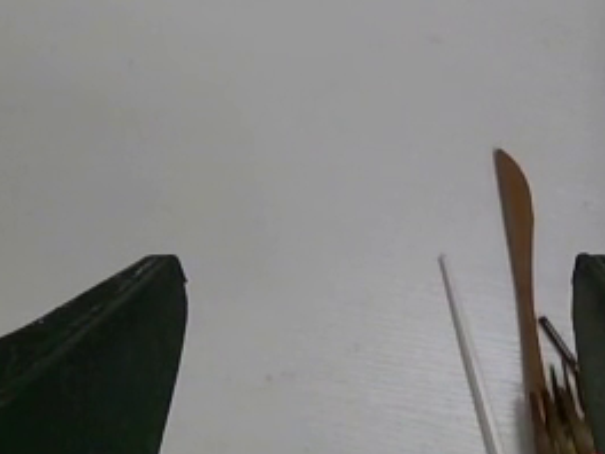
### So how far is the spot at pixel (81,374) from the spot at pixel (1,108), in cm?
34.2 centimeters

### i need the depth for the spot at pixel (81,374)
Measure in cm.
10.7 centimeters

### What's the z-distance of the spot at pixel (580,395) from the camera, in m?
0.405 meters

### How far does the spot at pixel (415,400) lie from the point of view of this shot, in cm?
40.0 centimeters

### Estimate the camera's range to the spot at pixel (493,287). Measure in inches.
16.6 inches

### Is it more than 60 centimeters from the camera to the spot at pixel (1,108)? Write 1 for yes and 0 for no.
0

